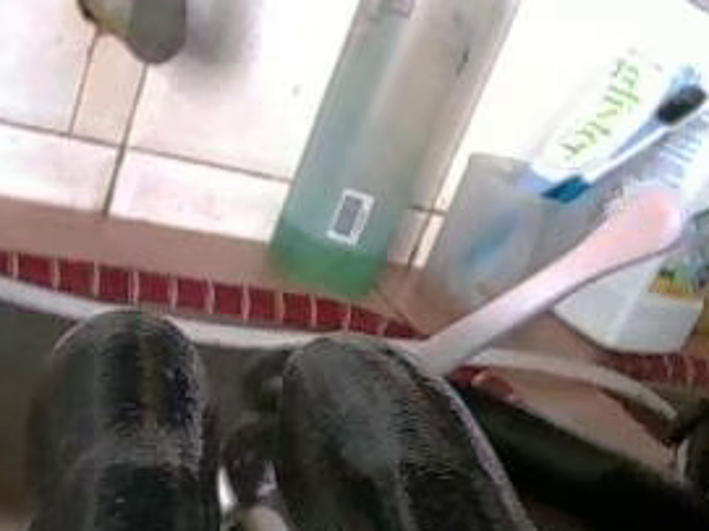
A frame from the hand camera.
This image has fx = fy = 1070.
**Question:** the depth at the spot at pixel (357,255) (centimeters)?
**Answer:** Estimated at 55.6 centimeters.

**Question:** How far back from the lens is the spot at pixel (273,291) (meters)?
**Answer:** I'd estimate 0.541 meters.

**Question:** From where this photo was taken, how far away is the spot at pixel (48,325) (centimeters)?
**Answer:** I'd estimate 45.4 centimeters.

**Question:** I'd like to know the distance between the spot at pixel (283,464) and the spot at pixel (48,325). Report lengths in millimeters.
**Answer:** Just about 383 millimeters.

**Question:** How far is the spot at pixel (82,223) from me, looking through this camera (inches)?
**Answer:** The spot at pixel (82,223) sits about 20.7 inches away.

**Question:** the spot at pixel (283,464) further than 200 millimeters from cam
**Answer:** Nope

